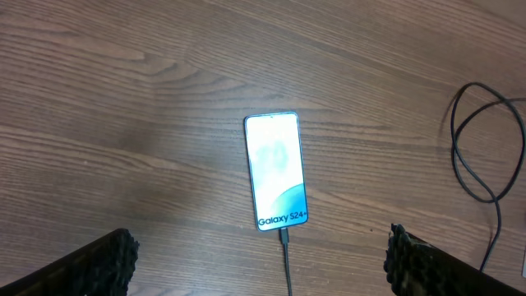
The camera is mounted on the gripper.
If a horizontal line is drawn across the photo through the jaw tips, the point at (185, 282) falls below it.
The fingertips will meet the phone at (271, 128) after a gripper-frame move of 1.1 cm to the right, 6.3 cm down and 26.6 cm forward.
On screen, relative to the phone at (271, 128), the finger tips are lower.
